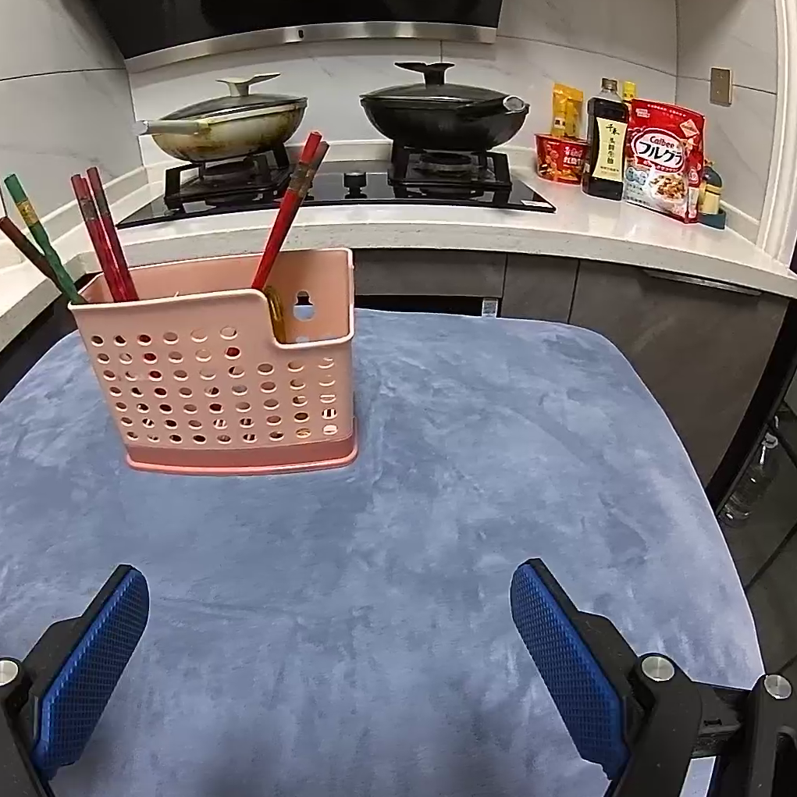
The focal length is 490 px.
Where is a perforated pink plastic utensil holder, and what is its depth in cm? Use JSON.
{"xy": [201, 389], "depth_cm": 31.1}
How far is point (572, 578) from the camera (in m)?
0.27
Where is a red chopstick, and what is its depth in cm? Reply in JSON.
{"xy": [313, 152], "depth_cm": 24.9}
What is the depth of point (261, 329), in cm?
28.3
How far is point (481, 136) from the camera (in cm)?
70.1
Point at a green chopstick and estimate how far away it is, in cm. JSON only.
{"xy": [26, 212], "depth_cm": 23.1}
